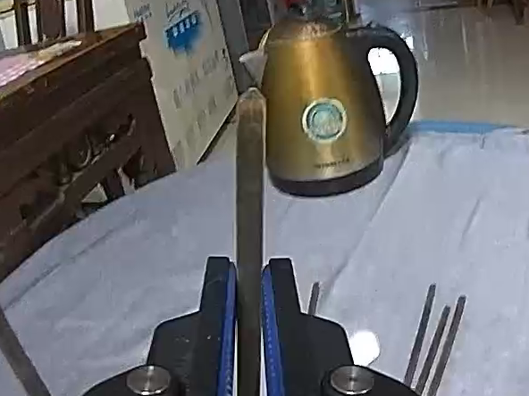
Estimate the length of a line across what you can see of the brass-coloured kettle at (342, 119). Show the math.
True span ≈ 21.3 cm
Endpoints: (318, 18), (358, 186)
Apparent span = √((358 - 318)² + (186 - 18)²) = 173 px
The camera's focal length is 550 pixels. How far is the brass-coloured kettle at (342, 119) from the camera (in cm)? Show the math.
Distance = focal length × true span / apparent span = 550 × 21.3 / 173 = 67.7 cm
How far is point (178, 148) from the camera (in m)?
2.156
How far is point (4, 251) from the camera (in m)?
0.651
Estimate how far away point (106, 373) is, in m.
0.446
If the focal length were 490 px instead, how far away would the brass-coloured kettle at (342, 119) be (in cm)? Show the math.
Distance = focal length × true span / apparent span = 490 × 21.3 / 173 = 60.3 cm
